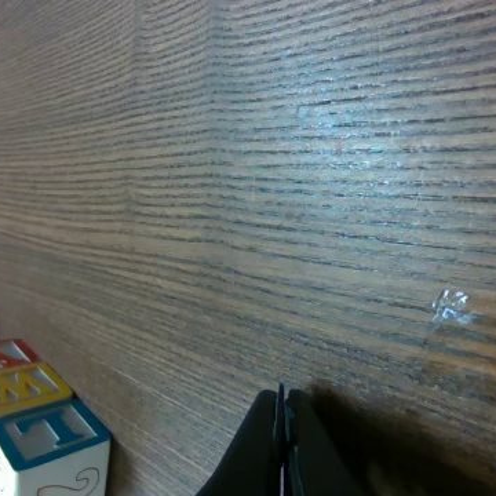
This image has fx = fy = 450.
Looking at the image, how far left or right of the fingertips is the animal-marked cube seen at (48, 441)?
Probably 3.0 inches to the left.
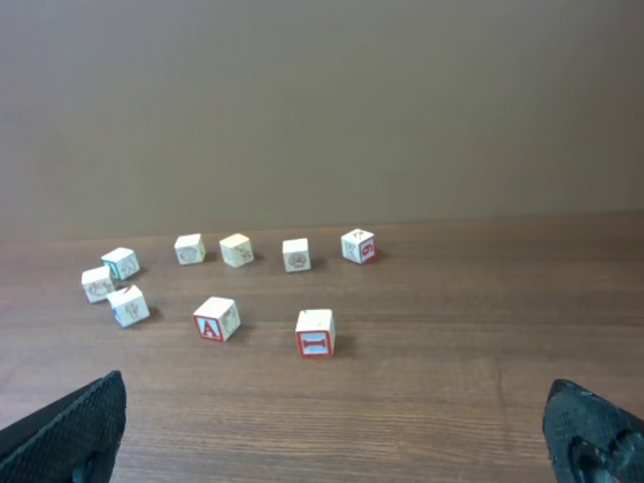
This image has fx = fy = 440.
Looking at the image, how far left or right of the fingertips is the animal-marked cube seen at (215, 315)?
Probably 4.5 inches to the left.
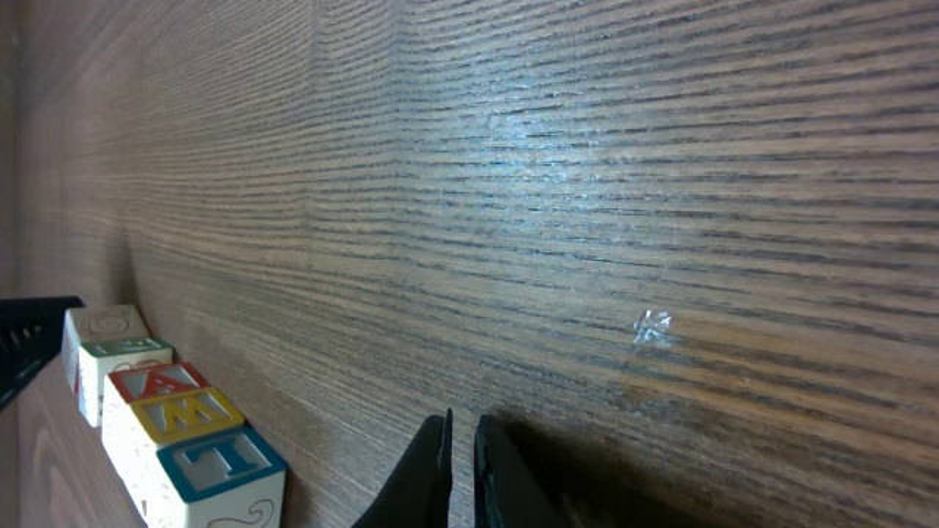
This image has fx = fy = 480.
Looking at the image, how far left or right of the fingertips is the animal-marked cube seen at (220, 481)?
Probably 2.9 inches to the left.
